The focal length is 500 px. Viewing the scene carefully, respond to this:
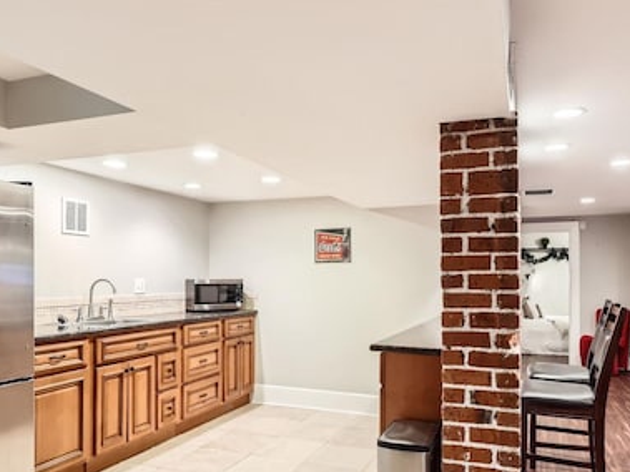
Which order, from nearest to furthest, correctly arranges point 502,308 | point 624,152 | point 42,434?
point 502,308 → point 42,434 → point 624,152

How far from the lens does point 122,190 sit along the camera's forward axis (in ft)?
15.1

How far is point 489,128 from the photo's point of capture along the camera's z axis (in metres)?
2.00

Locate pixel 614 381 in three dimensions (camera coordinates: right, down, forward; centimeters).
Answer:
(374, 182, 584)

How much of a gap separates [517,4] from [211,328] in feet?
12.0

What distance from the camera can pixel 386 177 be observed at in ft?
10.6

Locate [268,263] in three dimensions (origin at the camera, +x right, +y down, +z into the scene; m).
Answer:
(-0.48, 0.31, 5.31)

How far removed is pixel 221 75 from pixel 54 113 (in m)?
1.17

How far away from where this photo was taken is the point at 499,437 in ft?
6.08

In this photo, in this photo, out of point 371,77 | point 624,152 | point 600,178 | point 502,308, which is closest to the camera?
point 371,77

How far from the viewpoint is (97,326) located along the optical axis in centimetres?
368

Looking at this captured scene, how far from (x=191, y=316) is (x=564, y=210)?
492 cm

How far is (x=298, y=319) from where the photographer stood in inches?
201

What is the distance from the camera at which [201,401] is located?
4.31 metres

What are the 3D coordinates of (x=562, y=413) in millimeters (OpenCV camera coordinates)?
(1341, 958, 2534)

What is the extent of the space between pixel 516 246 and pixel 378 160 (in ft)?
3.49

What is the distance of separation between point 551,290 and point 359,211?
8878mm

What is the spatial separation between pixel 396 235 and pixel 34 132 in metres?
3.19

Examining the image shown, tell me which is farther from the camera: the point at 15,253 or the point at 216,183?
the point at 216,183

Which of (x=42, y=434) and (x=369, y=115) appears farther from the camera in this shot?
(x=42, y=434)

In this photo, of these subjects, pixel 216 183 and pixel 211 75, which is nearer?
pixel 211 75

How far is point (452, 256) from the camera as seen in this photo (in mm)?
1999

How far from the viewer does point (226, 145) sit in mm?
2445
